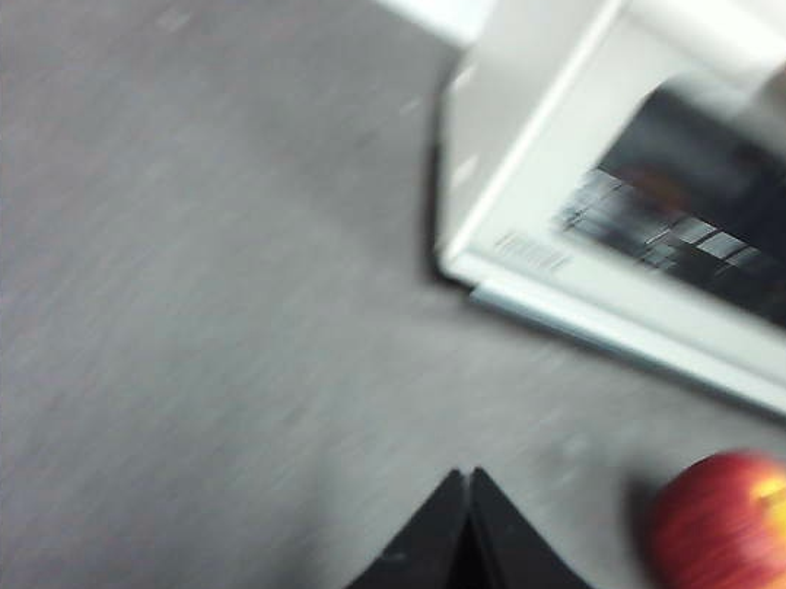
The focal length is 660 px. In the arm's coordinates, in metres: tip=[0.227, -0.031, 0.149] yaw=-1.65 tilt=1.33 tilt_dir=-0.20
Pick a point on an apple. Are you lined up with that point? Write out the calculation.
Apple: pixel (741, 538)
Spot straight below the gripper: below the image
Error right in the image ~ 0.172 m
Error up in the image ~ 0.098 m
Image right, in the arm's axes = (cos(yaw), sin(yaw)) = (cos(-1.65), sin(-1.65)) = (-0.079, -0.997)
Image up, in the arm's axes = (-sin(yaw), cos(yaw)) = (0.997, -0.079)
Move = error right * image right + error up * image up = 0.172 * (-0.079, -0.997) + 0.098 * (0.997, -0.079) = (0.084, -0.179) m
New position = tip + move = (0.227, -0.031) + (0.084, -0.179) = (0.311, -0.210) m
Length of the move = sqrt(0.084**2 + (-0.179)**2) = 0.198 m
Lined up (within 0.02 m)? 0.198 >= 0.02, so no
